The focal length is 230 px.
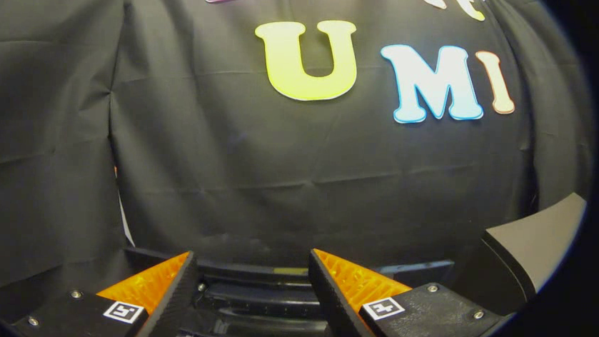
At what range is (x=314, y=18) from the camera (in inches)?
24.89

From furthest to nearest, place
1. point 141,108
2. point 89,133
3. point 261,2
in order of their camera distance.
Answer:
point 261,2 > point 141,108 > point 89,133

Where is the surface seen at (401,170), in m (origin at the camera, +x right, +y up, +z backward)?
(0.329, -0.010, -0.701)

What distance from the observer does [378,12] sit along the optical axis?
62.3cm

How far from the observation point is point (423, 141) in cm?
68.8

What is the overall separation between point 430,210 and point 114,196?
1.006m

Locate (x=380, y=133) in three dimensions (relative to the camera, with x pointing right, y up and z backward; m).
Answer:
(0.255, 0.118, -0.688)

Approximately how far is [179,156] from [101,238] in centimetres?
36.8

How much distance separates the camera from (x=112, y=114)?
1.632 ft

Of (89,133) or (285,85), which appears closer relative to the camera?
(89,133)

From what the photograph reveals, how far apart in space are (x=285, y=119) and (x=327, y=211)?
33.9cm

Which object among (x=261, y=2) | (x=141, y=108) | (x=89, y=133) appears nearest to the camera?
(x=89, y=133)

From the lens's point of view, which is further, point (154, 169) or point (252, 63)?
point (252, 63)

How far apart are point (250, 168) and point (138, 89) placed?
0.434 m

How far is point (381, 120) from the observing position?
2.243 ft

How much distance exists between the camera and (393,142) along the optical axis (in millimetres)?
691

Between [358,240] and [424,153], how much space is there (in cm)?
38.3

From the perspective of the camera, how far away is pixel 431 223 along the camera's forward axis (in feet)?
2.376

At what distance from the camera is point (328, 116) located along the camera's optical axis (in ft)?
2.219

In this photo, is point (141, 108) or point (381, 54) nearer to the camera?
point (141, 108)

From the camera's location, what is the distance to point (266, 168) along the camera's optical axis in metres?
0.663

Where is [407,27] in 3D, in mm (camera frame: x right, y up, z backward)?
(421, 557, -626)

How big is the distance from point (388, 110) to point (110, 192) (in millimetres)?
876
